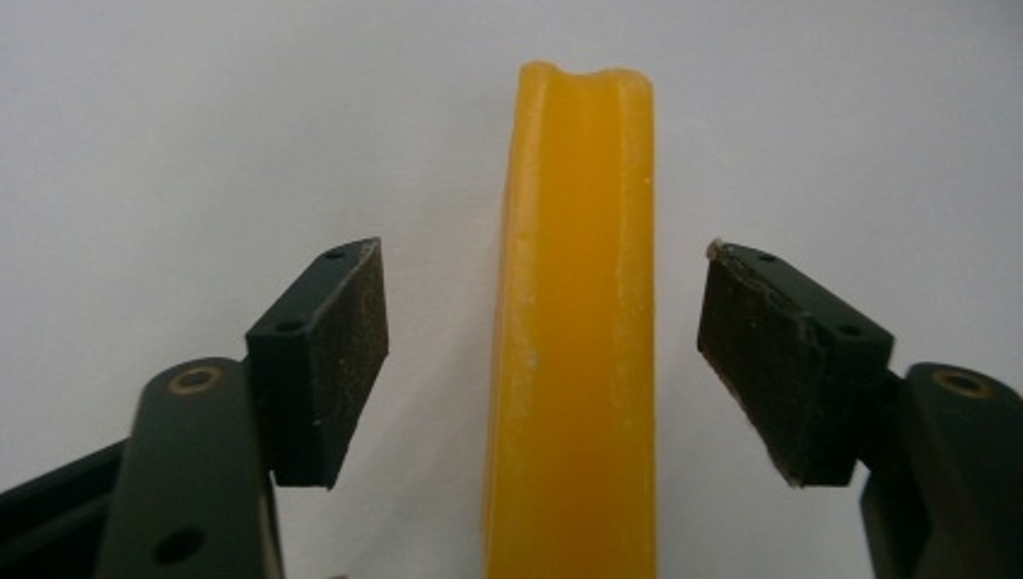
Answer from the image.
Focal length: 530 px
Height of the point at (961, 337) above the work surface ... 0.0 centimeters
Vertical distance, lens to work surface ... 16.6 centimeters
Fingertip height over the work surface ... 6.2 centimeters
